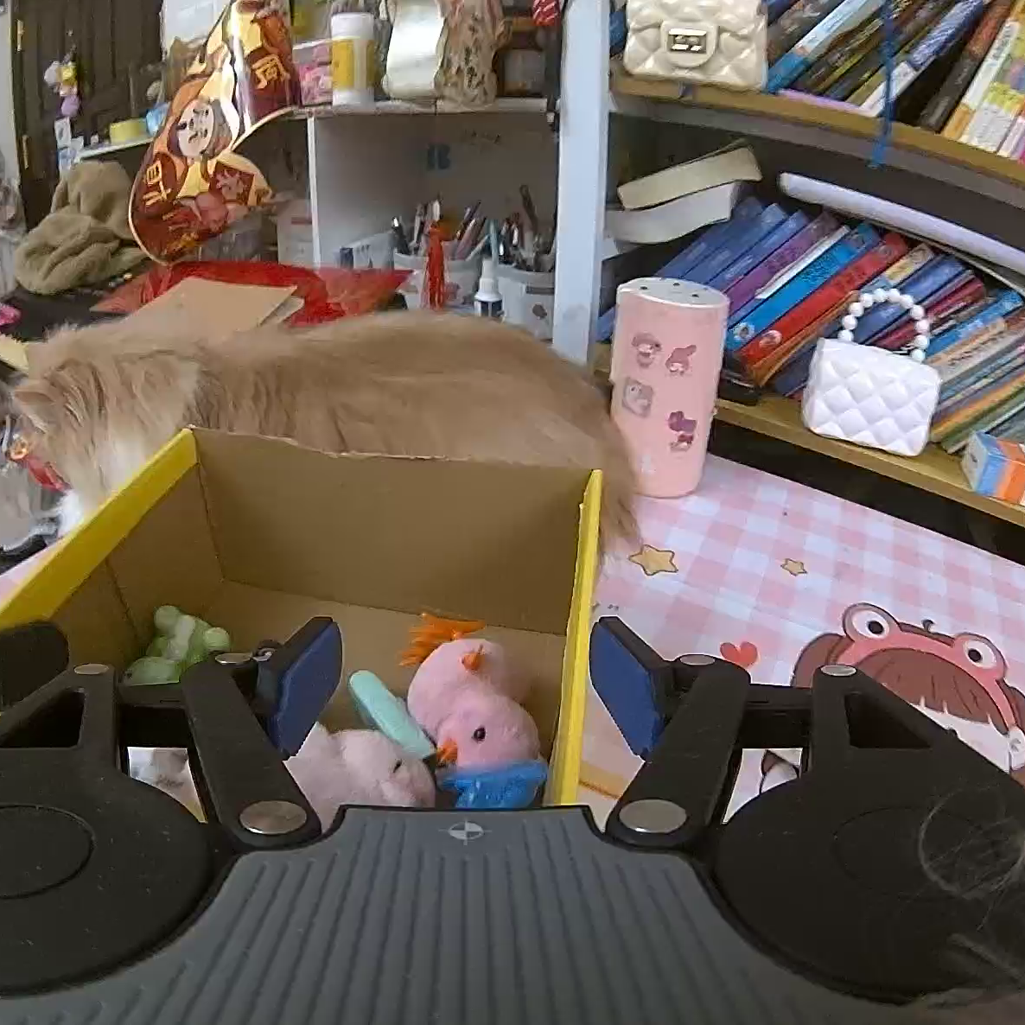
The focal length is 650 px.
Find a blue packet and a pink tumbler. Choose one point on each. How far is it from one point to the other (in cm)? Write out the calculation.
Blue packet: at (490, 784), depth ≈ 25.5 cm
Pink tumbler: at (667, 386), depth ≈ 46.0 cm
Difference across the image ≈ 24.3 cm
Depth difference = 46.0 - 25.5 = 20.5 cm
Total distance = √(difference across the image² + depth difference²) = √(24.3² + 20.5²) = 31.8 cm
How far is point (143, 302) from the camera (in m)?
0.829
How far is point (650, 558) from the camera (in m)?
0.443
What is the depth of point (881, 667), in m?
0.340
